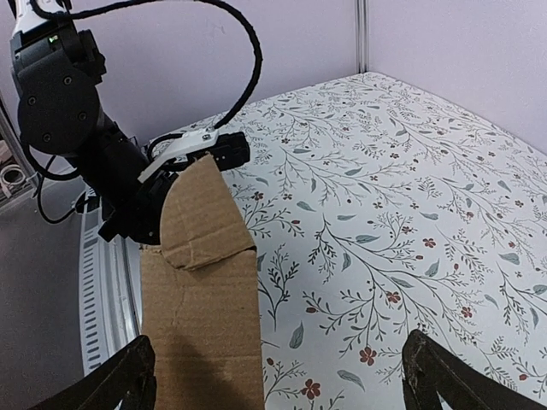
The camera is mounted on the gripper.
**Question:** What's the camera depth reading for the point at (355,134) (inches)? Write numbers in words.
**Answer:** twenty-one inches

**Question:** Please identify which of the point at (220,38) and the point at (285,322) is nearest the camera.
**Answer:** the point at (285,322)

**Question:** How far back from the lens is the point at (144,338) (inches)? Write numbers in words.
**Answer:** four inches

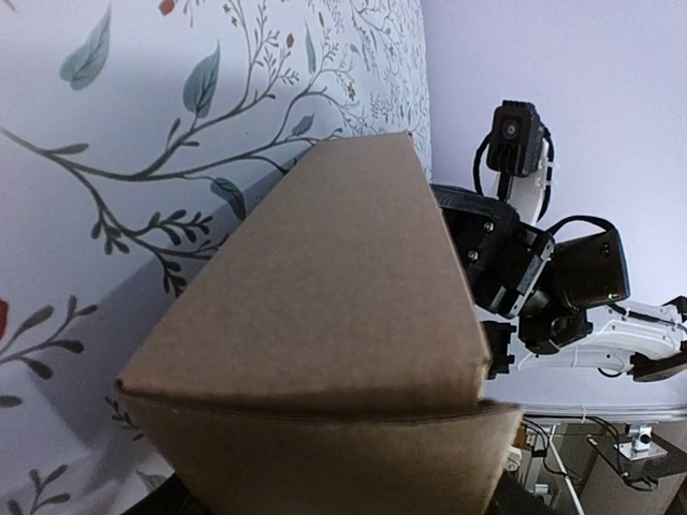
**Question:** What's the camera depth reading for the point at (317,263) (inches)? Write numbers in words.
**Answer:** three inches

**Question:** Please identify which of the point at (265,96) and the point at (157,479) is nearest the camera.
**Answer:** the point at (157,479)

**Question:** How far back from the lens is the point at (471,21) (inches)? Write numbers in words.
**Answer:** twenty-four inches

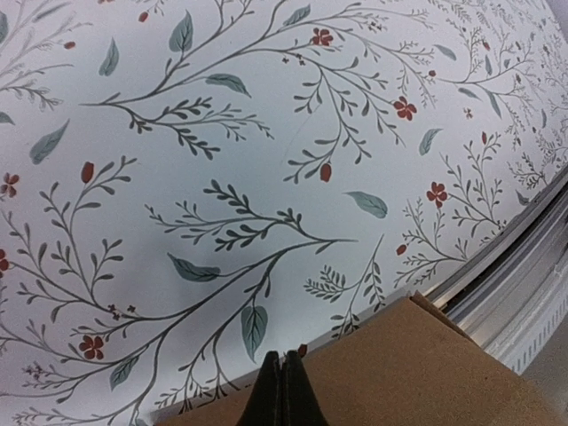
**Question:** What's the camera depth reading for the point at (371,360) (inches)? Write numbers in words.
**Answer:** six inches

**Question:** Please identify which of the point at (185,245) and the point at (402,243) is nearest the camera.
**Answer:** the point at (185,245)

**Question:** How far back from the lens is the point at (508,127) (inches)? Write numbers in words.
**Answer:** nine inches

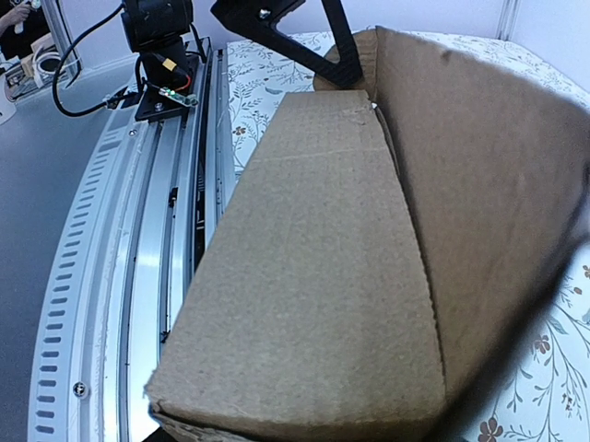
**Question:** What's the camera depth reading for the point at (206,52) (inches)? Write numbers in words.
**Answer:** nineteen inches

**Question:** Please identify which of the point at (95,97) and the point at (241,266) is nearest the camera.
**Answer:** the point at (241,266)

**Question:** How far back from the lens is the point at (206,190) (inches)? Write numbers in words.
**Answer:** ten inches

